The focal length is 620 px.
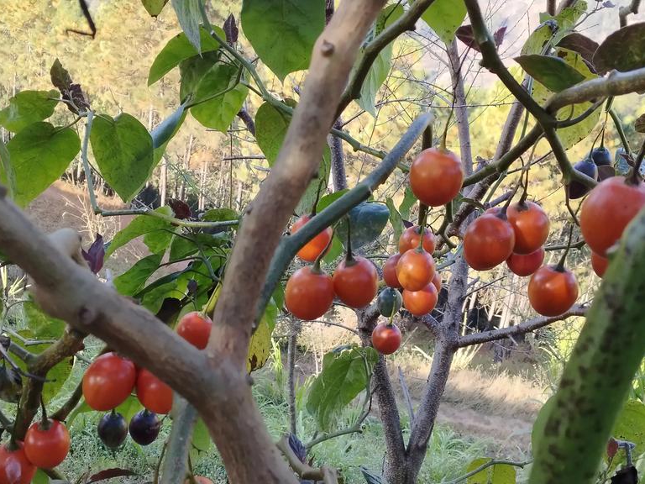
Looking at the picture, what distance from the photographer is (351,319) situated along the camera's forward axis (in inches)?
137

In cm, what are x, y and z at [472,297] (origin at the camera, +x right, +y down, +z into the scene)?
(84, 31, 350)

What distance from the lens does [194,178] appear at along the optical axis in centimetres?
392

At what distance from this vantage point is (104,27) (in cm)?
469

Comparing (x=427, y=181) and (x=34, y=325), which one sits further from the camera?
(x=34, y=325)

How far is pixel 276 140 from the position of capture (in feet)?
1.85

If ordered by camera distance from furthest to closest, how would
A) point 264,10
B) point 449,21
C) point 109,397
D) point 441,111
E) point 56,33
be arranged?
point 56,33, point 441,111, point 449,21, point 264,10, point 109,397

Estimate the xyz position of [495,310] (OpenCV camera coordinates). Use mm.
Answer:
(1188, 470, 4302)

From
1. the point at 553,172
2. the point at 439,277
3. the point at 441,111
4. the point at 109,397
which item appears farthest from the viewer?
the point at 553,172

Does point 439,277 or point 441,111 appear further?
point 441,111

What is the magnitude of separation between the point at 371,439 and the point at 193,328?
101 inches

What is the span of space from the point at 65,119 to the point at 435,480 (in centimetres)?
411

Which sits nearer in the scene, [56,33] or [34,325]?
[34,325]

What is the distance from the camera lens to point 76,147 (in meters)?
0.48

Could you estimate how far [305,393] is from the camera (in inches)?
93.6

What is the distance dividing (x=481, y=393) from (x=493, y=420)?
0.20 m

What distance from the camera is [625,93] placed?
26 cm

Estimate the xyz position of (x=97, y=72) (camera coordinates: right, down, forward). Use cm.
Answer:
(-193, -145, 521)

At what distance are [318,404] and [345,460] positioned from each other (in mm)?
1788

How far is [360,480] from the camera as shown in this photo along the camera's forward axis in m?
2.27

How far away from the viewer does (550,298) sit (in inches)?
16.7

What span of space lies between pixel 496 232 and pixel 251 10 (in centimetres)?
22

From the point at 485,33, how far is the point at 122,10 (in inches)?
194
